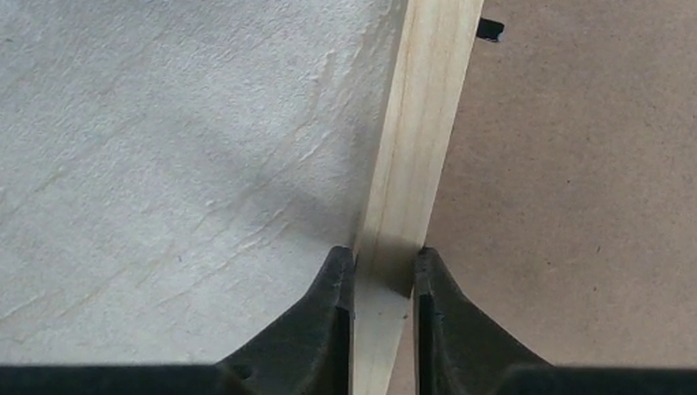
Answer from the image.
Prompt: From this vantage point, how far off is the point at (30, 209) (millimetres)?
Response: Close to 160 millimetres.

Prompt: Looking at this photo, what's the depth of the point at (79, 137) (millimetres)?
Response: I'd estimate 151 millimetres.

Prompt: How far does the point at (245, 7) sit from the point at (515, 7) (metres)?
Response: Looks like 0.062 metres.

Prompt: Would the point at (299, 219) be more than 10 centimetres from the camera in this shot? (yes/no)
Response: yes

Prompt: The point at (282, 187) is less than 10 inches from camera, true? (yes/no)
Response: yes

